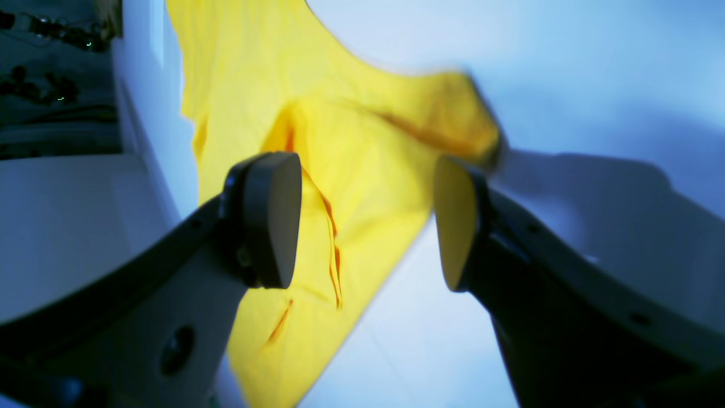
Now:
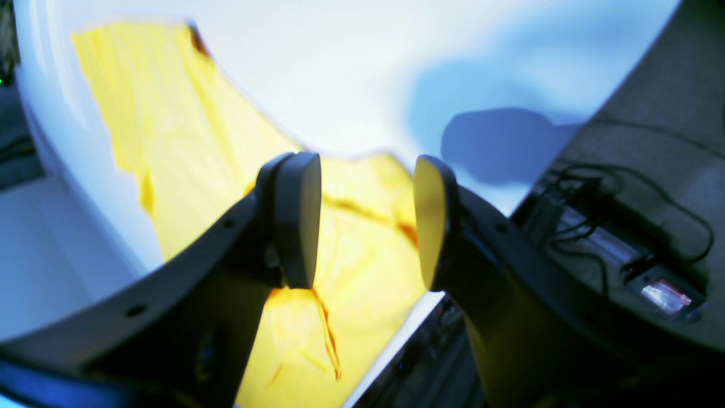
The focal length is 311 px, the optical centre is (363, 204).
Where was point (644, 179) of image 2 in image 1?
out of view
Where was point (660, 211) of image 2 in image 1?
out of view
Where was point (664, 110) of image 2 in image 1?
out of view
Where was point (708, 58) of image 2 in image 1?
out of view
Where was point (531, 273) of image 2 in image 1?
on the gripper
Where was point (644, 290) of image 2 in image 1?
out of view
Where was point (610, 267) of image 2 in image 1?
out of view
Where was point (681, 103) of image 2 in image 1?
out of view
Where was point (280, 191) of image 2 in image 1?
on the gripper
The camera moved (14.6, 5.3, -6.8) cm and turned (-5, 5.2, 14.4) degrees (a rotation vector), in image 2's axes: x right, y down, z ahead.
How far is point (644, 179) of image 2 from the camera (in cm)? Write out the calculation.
In image 1: out of view, so can't triangulate
Depth by eye: about 67.9 cm
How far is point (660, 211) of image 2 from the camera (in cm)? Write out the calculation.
In image 1: out of view, so can't triangulate
Depth by eye: about 68.2 cm
